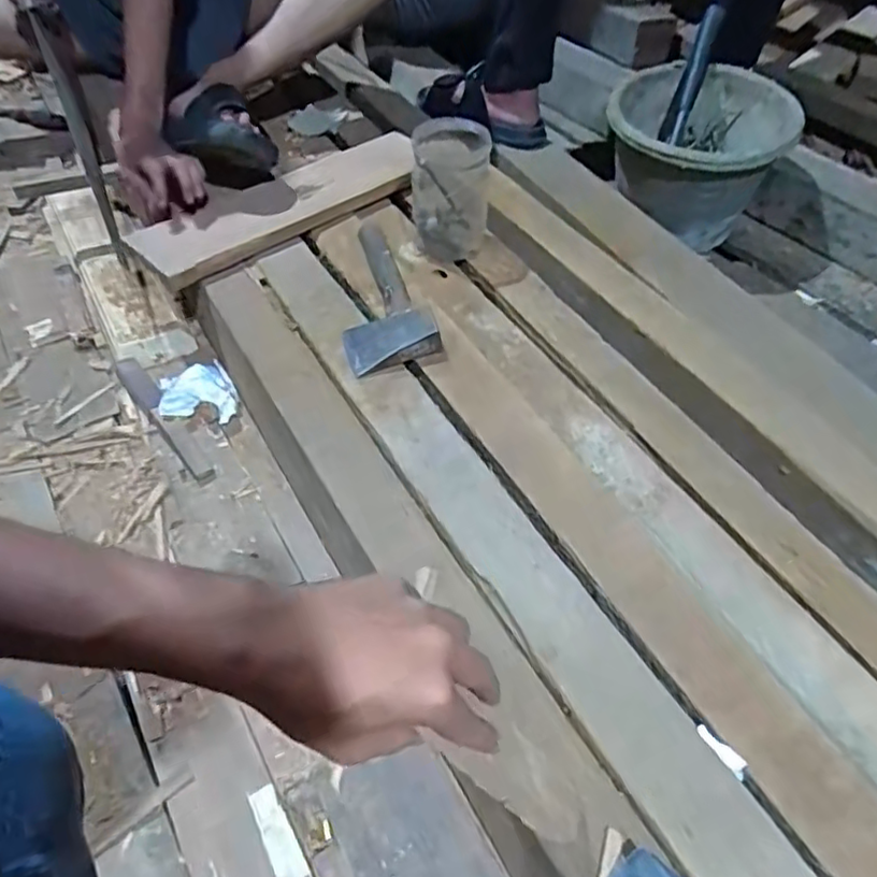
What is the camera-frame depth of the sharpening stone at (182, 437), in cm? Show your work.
Opposite edges: (121, 359), (207, 481)
True size across the line of sight ≈ 18.8 cm
Size in the image = √((207 − 121)² + (481 − 359)²) = 149 px
Focal length ≈ 650 px
Depth = focal length × true size ÷ size in the image = 650 × 18.8 ÷ 149 = 82.0 cm
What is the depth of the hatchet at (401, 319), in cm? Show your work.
Opposite edges: (364, 221), (411, 361)
True size across the line of sight ≈ 18.3 cm
Size in the image = √((411 − 364)² + (361 − 221)²) = 148 px
Depth = focal length × true size ÷ size in the image = 650 × 18.3 ÷ 148 = 80.4 cm
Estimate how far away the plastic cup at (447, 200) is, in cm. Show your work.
Opposite edges: (450, 117), (450, 265)
True size across the line of sight ≈ 19.6 cm
Size in the image = 265 − 117 = 148 px
Depth = focal length × true size ÷ size in the image = 650 × 19.6 ÷ 148 = 86.1 cm
